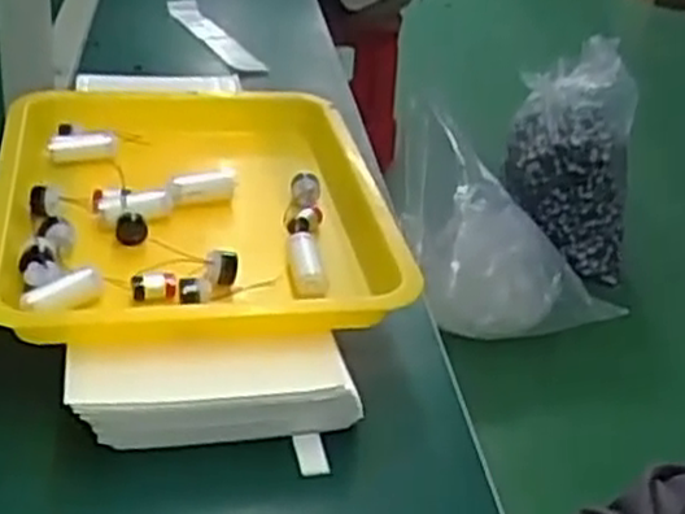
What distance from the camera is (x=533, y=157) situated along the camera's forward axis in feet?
7.198

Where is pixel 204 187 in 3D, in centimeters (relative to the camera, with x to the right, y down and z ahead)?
(-10.0, -5.0, 69.5)

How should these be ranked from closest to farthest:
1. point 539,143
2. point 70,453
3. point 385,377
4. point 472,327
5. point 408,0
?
point 70,453 < point 385,377 < point 472,327 < point 539,143 < point 408,0

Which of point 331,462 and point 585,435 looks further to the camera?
point 585,435

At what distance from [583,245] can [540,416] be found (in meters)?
0.493

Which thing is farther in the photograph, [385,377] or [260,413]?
[385,377]

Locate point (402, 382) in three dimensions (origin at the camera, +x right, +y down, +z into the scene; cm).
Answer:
(3.9, 8.1, 61.5)

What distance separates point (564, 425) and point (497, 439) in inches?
6.76

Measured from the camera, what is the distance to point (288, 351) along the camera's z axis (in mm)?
569

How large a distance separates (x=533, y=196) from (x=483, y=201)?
0.237 m

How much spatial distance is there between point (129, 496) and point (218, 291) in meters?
0.137

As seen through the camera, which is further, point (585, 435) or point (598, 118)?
point (598, 118)

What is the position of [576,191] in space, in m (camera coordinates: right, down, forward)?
(0.553, -0.155, 2.255)

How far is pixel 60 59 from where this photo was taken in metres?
1.088

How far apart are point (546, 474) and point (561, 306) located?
354mm

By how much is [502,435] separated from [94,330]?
1.538 meters

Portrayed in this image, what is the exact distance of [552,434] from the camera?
79.45 inches

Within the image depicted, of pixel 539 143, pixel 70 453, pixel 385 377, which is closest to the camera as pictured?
pixel 70 453

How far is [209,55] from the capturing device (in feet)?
3.901

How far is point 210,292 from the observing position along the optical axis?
1.900 ft

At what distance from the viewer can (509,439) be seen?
1.970 metres

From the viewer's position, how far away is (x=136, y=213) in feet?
2.118

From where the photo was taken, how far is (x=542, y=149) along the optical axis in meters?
2.182
